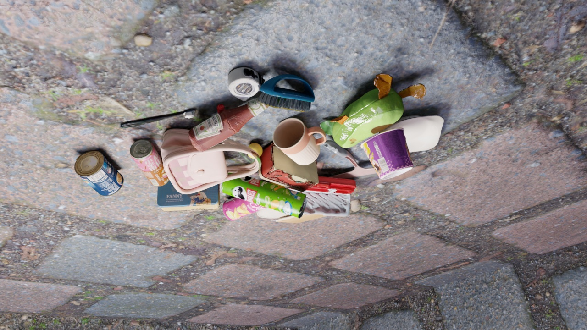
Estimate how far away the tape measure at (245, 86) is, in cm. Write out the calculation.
Edge pixels: (227, 82), (263, 82)
True size parallel to the image plane: about 7.4 cm
Size in the image = 263 - 227 = 36 px
Focal length: about 420 px
Depth = focal length * true size / size in the image = 420 * 7.4 / 36 = 86.3 cm
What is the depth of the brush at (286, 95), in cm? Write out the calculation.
Edge pixels: (259, 88), (314, 96)
True size parallel to the image plane: about 11.5 cm
Size in the image = sqrt((314 - 259)^2 + (96 - 88)^2) = 56 px
Depth = focal length * true size / size in the image = 420 * 11.5 / 56 = 86.2 cm
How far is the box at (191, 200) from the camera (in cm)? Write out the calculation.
Edge pixels: (157, 196), (219, 196)
True size parallel to the image plane: about 17.6 cm
Size in the image = 219 - 157 = 62 px
Depth = focal length * true size / size in the image = 420 * 17.6 / 62 = 119.2 cm
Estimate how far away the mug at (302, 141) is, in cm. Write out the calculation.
Edge pixels: (274, 131), (319, 153)
True size parallel to the image plane: about 12.4 cm
Size in the image = sqrt((319 - 274)^2 + (153 - 131)^2) = 50 px
Depth = focal length * true size / size in the image = 420 * 12.4 / 50 = 104.2 cm
